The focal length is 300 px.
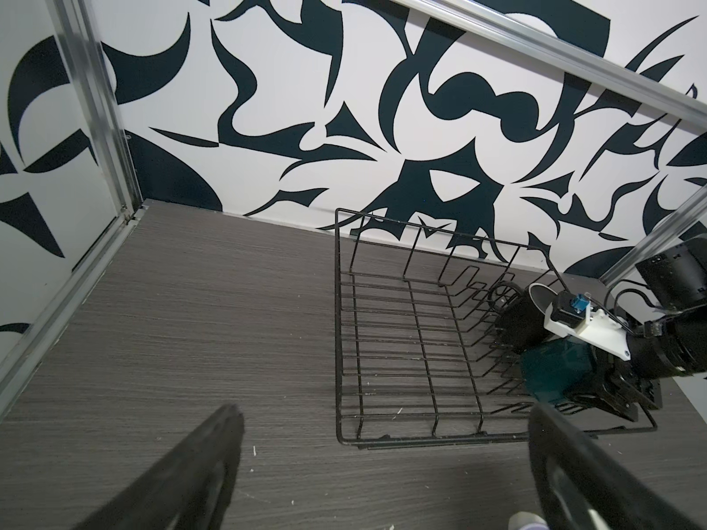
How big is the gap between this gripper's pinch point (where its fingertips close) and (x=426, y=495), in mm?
355

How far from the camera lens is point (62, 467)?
30.7 centimetres

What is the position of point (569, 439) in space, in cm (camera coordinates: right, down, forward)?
(5.6, 4.2, 7.3)

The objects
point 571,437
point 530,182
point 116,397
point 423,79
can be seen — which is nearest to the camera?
point 571,437

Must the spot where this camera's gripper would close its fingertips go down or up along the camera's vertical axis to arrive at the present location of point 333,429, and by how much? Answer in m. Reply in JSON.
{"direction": "down", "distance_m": 0.147}

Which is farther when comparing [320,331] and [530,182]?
[530,182]

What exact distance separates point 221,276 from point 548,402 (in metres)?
0.535

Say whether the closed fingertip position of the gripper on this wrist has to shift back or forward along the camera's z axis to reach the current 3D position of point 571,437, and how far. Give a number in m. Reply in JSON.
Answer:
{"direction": "back", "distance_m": 0.023}

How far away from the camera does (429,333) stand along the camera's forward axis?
0.527 m

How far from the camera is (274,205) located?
59.3cm

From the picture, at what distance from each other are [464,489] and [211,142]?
609mm

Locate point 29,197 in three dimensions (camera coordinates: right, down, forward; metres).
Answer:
(-0.374, -0.074, 0.376)

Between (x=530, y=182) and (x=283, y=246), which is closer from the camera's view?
(x=283, y=246)

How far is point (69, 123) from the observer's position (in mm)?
408

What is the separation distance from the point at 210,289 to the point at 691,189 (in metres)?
1.081

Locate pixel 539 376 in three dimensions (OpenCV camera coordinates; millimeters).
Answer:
(285, 159, 432)

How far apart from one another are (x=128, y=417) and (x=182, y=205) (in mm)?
350

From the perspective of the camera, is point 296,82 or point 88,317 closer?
point 88,317

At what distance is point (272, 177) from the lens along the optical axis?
55.3cm

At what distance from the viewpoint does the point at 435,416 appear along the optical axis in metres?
0.430

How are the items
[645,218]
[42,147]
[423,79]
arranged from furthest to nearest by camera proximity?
[645,218], [423,79], [42,147]

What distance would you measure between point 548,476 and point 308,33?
503mm

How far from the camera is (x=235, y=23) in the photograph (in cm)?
40.0

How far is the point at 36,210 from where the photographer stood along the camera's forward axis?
386 millimetres

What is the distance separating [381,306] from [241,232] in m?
0.284

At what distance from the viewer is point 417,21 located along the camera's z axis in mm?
408

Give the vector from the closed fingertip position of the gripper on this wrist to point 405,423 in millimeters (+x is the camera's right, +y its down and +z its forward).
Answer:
(65, 158, 316)
